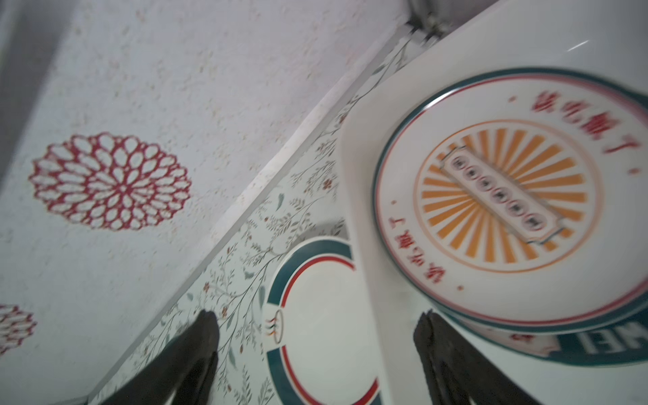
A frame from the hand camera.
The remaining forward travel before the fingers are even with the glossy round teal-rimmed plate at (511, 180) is 10 cm.
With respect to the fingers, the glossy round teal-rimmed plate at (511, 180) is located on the right.
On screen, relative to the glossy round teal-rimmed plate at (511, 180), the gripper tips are lower.
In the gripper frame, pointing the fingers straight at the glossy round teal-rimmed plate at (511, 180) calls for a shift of 15 cm to the right and 2 cm up.
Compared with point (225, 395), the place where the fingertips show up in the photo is higher.
